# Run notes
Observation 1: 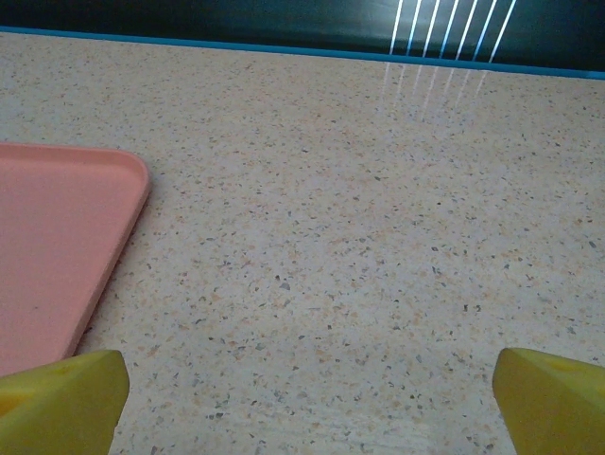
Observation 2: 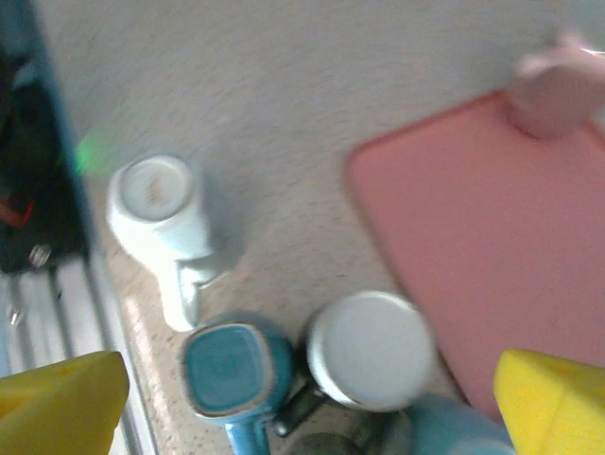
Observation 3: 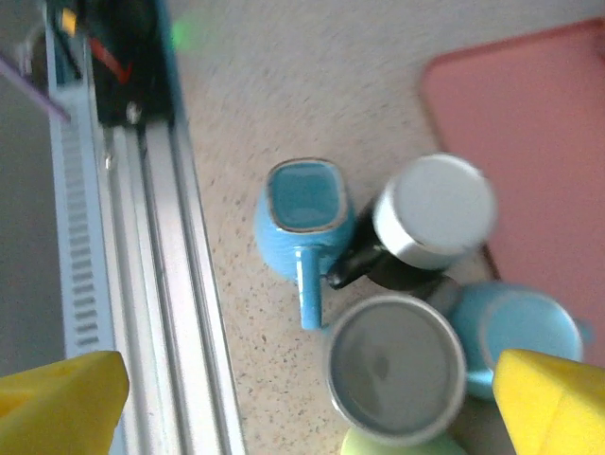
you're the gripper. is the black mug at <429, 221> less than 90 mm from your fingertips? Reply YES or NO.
NO
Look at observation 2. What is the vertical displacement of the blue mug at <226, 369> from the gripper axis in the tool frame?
Approximately 85 mm down.
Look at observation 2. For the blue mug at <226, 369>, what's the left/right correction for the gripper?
Something like 44 mm to the left.
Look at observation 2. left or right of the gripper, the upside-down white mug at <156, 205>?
left
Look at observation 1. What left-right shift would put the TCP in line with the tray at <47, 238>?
147 mm to the left, more or less.
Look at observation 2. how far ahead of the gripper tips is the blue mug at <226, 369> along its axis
Around 80 mm forward.
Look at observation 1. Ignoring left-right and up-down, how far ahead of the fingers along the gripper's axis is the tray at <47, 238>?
I'd say 116 mm.
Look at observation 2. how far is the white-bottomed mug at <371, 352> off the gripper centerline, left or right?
36 mm to the right, more or less.
